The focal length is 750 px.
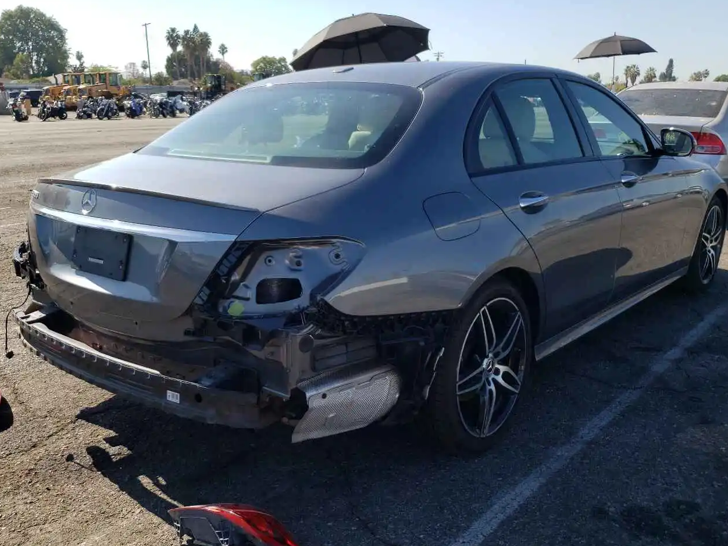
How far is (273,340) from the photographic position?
263 centimetres

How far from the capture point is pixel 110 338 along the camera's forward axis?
308 cm

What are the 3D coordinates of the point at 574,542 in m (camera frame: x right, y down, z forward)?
(0.79, 1.01, 2.85)

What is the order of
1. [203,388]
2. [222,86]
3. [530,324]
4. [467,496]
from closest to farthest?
[203,388]
[467,496]
[530,324]
[222,86]

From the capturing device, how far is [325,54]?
16.4 metres

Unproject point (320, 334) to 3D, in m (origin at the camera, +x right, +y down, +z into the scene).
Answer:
(-0.16, 0.22, 2.68)

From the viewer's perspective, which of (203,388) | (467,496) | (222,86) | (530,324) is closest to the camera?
(203,388)

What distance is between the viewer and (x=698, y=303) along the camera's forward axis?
6.02 meters

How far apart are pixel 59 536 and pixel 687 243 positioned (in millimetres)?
4695

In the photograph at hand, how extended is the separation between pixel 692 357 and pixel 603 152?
1.46 metres

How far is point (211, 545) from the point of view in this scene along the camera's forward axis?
2.68m

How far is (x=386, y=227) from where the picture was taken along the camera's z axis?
2891mm

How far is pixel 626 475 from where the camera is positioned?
336 centimetres

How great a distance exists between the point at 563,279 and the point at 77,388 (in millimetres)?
2694

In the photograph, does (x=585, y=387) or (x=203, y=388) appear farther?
(x=585, y=387)

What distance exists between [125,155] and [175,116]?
48192 mm

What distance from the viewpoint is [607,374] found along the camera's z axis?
4.57 m

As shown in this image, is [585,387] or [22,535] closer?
[22,535]

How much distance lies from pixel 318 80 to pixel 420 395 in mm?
1840

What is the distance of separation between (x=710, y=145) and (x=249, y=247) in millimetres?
7707

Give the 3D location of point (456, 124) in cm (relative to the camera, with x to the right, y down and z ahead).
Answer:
(42, -68, 345)

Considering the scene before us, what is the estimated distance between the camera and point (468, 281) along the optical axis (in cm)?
317
